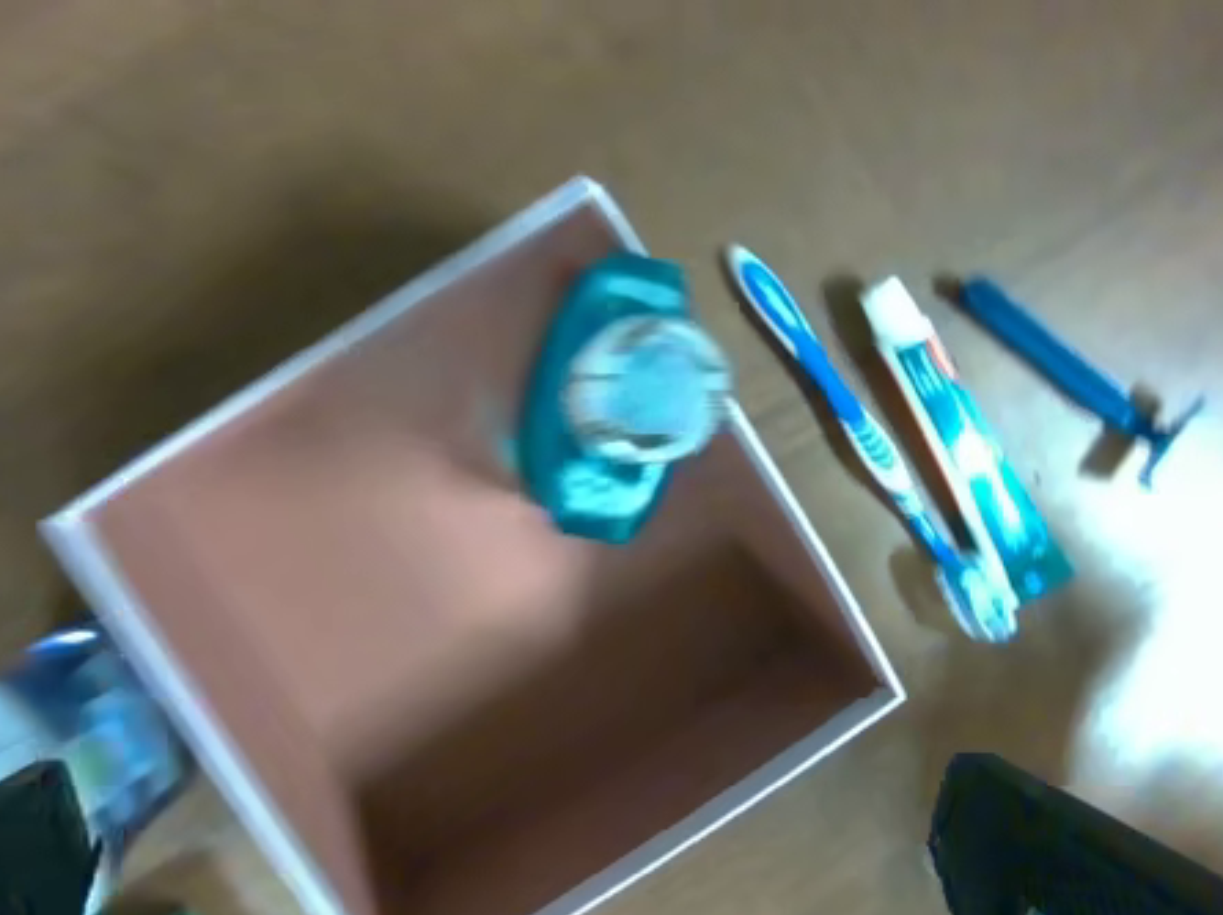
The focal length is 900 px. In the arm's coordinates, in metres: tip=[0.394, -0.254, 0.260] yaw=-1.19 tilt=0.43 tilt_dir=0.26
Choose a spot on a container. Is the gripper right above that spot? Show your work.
Container: at (463, 641)
Spot straight below the gripper: (484, 552)
Error right in the picture ≈ -0.008 m
Error up in the picture ≈ -0.037 m
Picture right, in the arm's axes = (cos(yaw), sin(yaw)) = (cos(-1.19), sin(-1.19)) = (0.372, -0.928)
Picture up, in the arm's axes = (-sin(yaw), cos(yaw)) = (0.928, 0.372)
Move = error right × picture right + error up × picture up = -0.008 × (0.372, -0.928) + (-0.037) × (0.928, 0.372) = (-0.037, -0.006) m
New position = tip + move = (0.394, -0.254) + (-0.037, -0.006) = (0.357, -0.260) m
Length of the move = √((-0.037)² + (-0.006)²) = 0.037 m
Lined up (within 0.02 m)? 0.037 ≥ 0.02, so no
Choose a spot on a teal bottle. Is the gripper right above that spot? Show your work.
Teal bottle: at (608, 408)
Spot straight below the gripper: (484, 552)
Error right in the picture ≈ 0.023 m
Error up in the picture ≈ 0.048 m
Picture right, in the arm's axes = (cos(yaw), sin(yaw)) = (cos(-1.19), sin(-1.19)) = (0.372, -0.928)
Picture up, in the arm's axes = (-sin(yaw), cos(yaw)) = (0.928, 0.372)
Move = error right × picture right + error up × picture up = 0.023 × (0.372, -0.928) + 0.048 × (0.928, 0.372) = (0.053, -0.003) m
New position = tip + move = (0.394, -0.254) + (0.053, -0.003) = (0.447, -0.257) m
Length of the move = √(0.053² + (-0.003)²) = 0.053 m
Lined up (within 0.02 m)? 0.053 ≥ 0.02, so no
